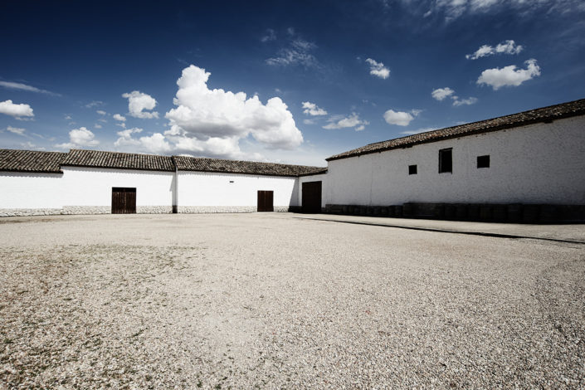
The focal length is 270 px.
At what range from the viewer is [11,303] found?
104 inches

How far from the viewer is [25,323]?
2246mm

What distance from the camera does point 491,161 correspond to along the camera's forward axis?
1366cm

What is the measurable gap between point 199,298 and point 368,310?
176 cm

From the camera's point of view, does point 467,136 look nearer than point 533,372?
No

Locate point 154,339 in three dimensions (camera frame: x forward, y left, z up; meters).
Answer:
(2.03, 1.05, -1.10)

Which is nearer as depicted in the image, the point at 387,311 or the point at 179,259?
the point at 387,311

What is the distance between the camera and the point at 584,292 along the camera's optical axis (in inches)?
122

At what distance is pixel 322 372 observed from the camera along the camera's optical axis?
5.47 feet

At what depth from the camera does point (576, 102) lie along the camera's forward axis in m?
12.8

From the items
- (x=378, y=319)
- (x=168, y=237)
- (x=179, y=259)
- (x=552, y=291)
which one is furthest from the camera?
(x=168, y=237)

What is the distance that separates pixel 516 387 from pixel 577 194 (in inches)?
559

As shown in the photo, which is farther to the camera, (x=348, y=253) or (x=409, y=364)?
(x=348, y=253)

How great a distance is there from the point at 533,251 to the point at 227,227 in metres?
8.75

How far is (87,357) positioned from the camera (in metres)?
1.79

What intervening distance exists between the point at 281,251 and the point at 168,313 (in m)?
3.05

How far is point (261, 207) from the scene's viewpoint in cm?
2564

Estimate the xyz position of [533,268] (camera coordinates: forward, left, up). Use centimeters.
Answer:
(414, -374, -114)

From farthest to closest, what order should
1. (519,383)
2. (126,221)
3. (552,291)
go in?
(126,221), (552,291), (519,383)

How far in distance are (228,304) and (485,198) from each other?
15.3m

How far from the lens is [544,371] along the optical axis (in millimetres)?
1688

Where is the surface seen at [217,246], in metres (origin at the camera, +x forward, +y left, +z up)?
(5.87, 1.64, -1.14)

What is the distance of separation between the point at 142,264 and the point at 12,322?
196 centimetres
